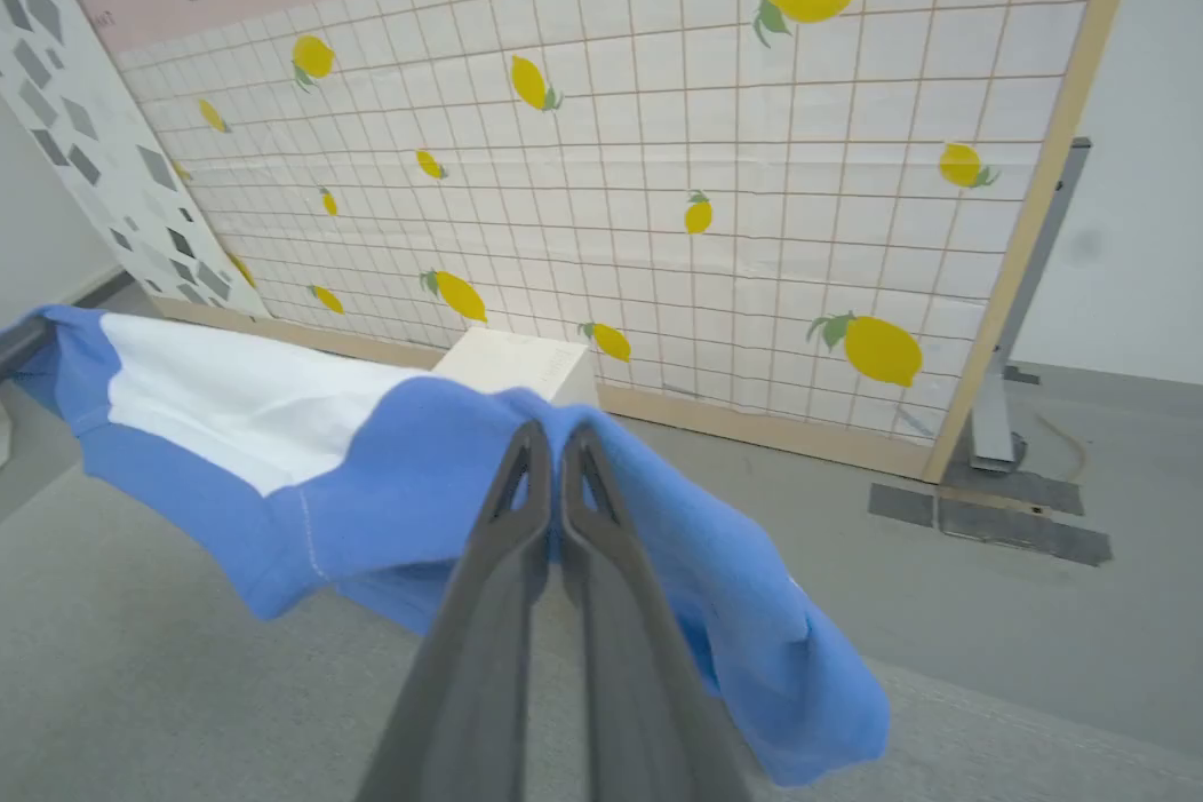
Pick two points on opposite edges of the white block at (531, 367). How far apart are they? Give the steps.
Actual size ≈ 23.9 cm
Opposite edges: (446, 354), (593, 378)
Apparent size = √((593 - 446)² + (378 - 354)²) = 149 px
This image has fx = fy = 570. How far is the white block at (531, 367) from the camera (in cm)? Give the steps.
Depth = focal length × actual size / apparent size = 570 × 23.9 / 149 = 91.4 cm
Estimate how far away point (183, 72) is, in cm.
85.6
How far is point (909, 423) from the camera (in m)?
0.667
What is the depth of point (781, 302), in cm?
64.5
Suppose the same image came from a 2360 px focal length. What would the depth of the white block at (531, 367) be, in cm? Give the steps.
Depth = focal length × actual size / apparent size = 2360 × 23.9 / 149 = 378.6 cm
